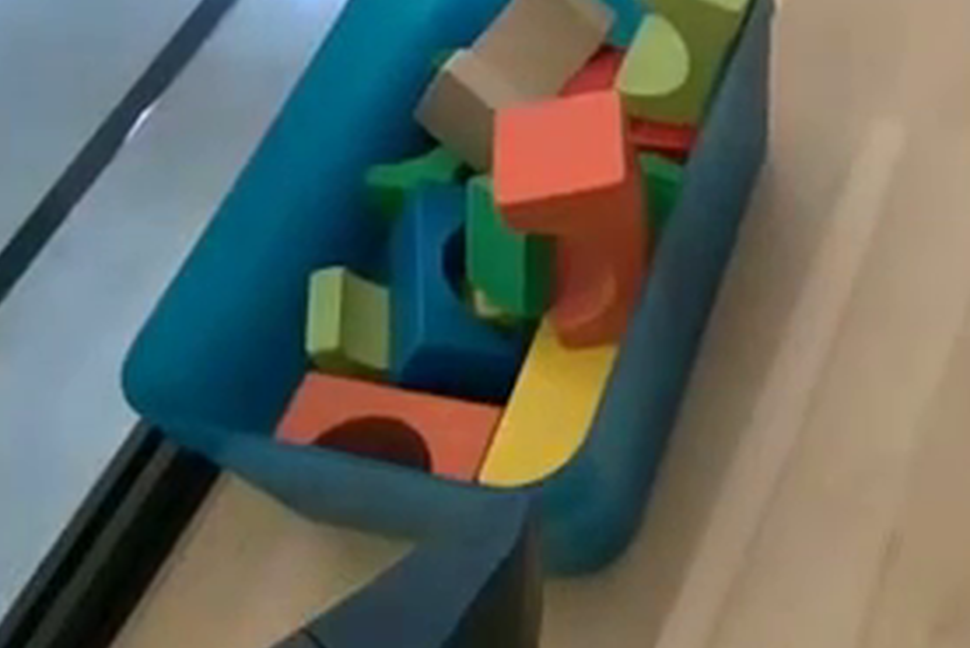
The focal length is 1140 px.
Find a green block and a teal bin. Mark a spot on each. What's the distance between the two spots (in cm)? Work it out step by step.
Green block: pixel (351, 309), depth ≈ 32.3 cm
Teal bin: pixel (211, 376), depth ≈ 29.9 cm
Gap across the image ≈ 3.6 cm
Depth gap = 32.3 - 29.9 = 2.4 cm
Straight-line distance = sqrt(gap across the image^2 + depth gap^2) = sqrt(3.6^2 + 2.4^2) = 4.3 cm
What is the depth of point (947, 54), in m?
0.372
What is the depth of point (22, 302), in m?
1.669
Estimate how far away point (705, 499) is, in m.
0.302
